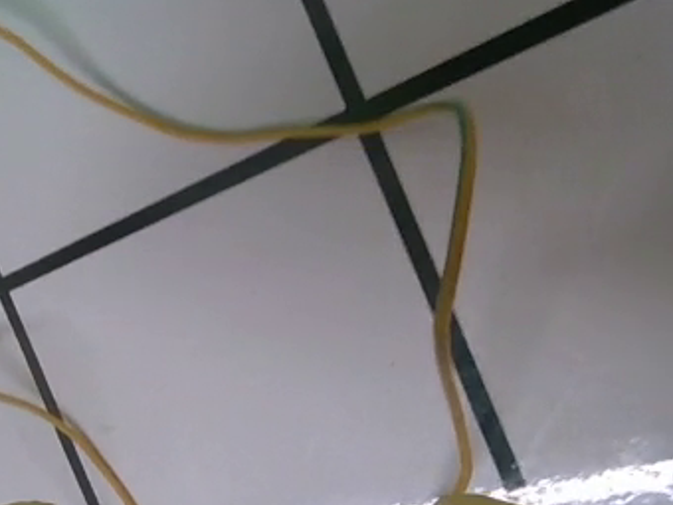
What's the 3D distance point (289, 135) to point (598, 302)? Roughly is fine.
Around 6 cm

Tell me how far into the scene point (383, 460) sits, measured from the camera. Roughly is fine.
Around 15 cm

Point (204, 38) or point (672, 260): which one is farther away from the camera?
Point (204, 38)

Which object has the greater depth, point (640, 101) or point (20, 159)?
Point (20, 159)

